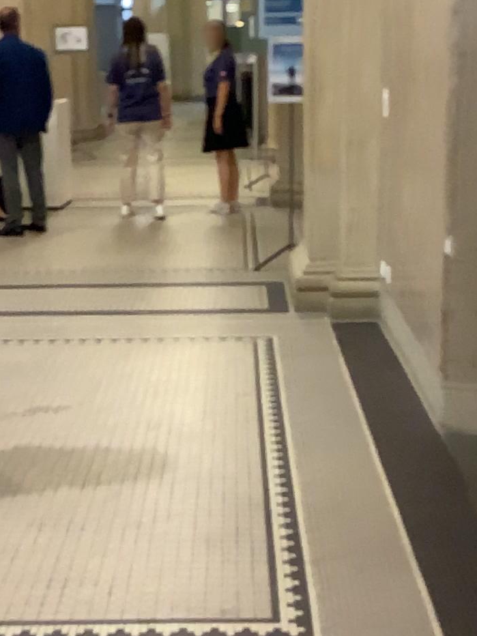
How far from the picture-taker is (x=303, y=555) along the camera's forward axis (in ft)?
10.3

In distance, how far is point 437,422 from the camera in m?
4.12

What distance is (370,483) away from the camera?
3635mm

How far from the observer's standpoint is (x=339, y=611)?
284 centimetres

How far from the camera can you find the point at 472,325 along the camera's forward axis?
13.1ft

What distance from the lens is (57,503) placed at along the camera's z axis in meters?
3.52

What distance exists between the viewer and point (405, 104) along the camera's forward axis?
158 inches

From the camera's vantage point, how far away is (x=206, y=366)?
4.91 meters
